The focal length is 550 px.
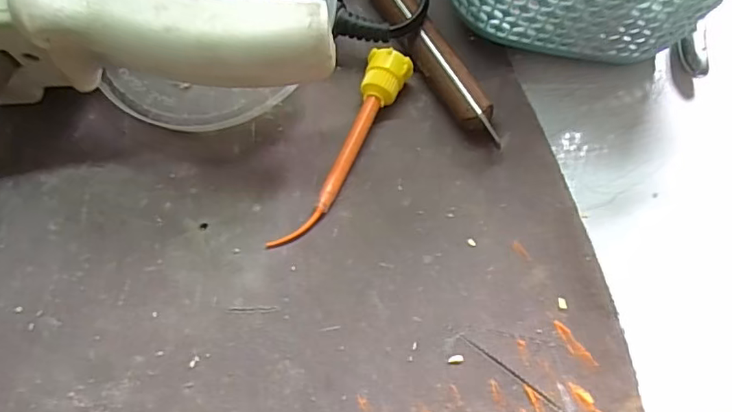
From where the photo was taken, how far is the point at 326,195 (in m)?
0.196

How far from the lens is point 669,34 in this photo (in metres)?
0.213

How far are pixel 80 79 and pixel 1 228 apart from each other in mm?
58

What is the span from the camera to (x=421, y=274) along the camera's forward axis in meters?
0.187

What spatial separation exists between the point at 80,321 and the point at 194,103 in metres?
0.088

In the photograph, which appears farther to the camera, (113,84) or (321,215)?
(113,84)

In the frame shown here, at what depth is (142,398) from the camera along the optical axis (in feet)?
0.539

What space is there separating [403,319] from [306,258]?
0.039m

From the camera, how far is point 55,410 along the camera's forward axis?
0.530ft

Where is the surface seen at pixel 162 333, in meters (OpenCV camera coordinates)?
(-0.064, 0.041, 0.174)

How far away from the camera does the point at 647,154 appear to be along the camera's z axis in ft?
0.715

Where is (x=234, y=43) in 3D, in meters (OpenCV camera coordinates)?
(-0.041, -0.050, 0.169)

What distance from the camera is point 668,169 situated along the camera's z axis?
21.5cm

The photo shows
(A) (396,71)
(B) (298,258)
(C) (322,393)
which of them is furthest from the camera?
(A) (396,71)

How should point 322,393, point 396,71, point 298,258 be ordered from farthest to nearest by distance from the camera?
point 396,71 > point 298,258 > point 322,393

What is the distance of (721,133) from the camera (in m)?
0.225

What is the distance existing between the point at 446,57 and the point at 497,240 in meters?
0.075

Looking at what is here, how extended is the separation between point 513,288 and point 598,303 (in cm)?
2.7

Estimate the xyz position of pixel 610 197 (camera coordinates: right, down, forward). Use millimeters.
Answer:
(93, -3, 208)

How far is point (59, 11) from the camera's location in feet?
0.563

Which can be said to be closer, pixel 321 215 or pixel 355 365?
pixel 355 365

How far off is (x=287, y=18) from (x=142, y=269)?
0.313ft

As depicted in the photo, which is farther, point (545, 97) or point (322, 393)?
point (545, 97)
